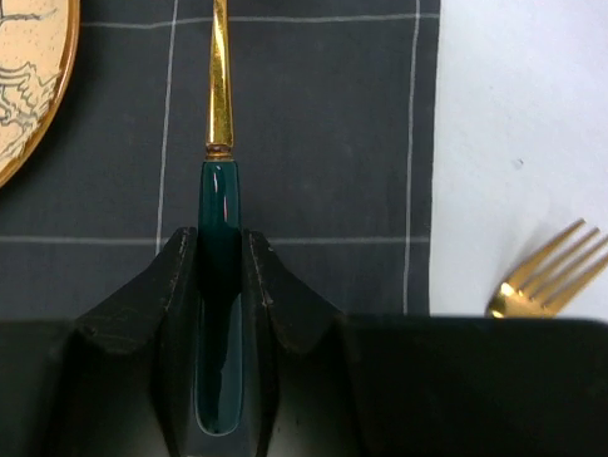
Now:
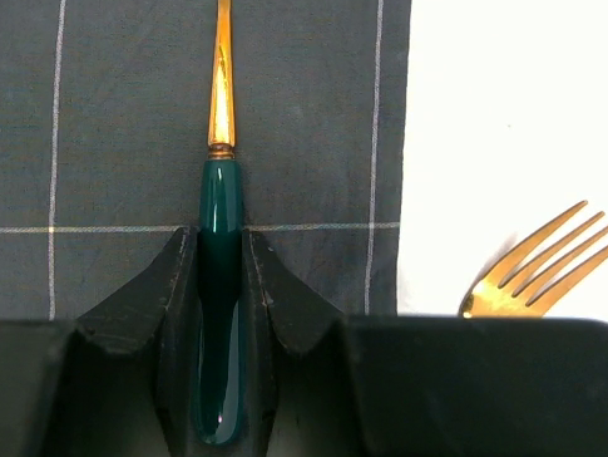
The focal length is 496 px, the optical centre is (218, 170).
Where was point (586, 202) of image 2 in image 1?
[583, 221]
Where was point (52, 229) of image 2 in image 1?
[158, 240]
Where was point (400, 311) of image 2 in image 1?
[432, 313]
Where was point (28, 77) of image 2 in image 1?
[143, 126]
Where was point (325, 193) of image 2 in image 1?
[371, 215]
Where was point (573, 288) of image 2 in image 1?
[578, 292]
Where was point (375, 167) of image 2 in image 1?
[410, 194]
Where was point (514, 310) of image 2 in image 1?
[531, 311]
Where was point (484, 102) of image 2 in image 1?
[497, 142]
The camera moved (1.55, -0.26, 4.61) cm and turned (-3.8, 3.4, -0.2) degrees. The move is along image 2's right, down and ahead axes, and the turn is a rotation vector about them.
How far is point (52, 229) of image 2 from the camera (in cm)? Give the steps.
Match in image 1: (158, 240)
Lens distortion: small
With the camera's turn undone = (158, 240) rotated by (3.8, -3.4, 0.2) degrees = (128, 207)
Disparity in x = 128 − 52 = 76 px
Pixels from centre = 128 − 218 = -90 px
Depth = (focal length × move right − pixels from centre × move ahead) ÷ disparity = (496 × 1.55 − (-90) × 4.61) ÷ 76 = (768.8 − (-414.9)) ÷ 76 = 1183.7 ÷ 76 = 15.6 cm
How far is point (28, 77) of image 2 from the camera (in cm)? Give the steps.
Match in image 1: (143, 126)
Lens distortion: small
With the camera's turn undone = (143, 126) rotated by (3.8, -3.4, 0.2) degrees = (112, 92)
Disparity in x = 112 − 28 = 84 px
Pixels from centre = 112 − 218 = -106 px
Depth = (focal length × move right − pixels from centre × move ahead) ÷ disparity = (496 × 1.55 − (-106) × 4.61) ÷ 84 = (768.8 − (-488.66)) ÷ 84 = 1257.46 ÷ 84 = 15.0 cm
